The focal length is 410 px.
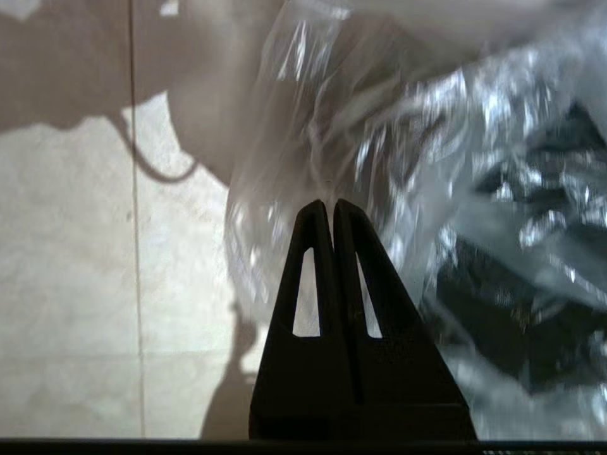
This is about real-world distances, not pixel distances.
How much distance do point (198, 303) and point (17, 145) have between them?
0.255 m

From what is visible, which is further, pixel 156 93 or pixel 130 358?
pixel 130 358

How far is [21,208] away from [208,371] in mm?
305

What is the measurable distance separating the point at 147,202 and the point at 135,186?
0.071 ft

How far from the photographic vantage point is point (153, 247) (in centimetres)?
45.5

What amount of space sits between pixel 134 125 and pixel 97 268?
0.553ft

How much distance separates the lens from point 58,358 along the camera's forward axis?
0.482 meters

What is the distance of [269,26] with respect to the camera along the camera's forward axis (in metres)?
0.393

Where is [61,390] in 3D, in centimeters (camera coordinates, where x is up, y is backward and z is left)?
(-20.8, -50.2, 31.0)

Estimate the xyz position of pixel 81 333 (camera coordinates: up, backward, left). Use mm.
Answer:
(-127, -476, 268)

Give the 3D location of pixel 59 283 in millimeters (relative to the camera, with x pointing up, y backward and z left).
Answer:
(-63, -443, 275)

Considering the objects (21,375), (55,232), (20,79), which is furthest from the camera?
(21,375)

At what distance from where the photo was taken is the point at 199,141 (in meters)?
0.423

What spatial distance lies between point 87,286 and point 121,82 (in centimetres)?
22.9

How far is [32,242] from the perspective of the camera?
0.417 metres

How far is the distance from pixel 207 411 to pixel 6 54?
1.619ft

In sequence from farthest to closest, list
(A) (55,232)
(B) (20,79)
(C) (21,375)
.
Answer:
(C) (21,375)
(A) (55,232)
(B) (20,79)

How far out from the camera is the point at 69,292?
0.450 m

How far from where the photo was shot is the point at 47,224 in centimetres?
41.4

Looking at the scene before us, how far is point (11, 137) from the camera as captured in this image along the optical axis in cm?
37.3

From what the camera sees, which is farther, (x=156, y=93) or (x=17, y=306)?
(x=17, y=306)

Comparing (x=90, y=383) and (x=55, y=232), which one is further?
(x=90, y=383)

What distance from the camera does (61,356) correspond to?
0.481 m
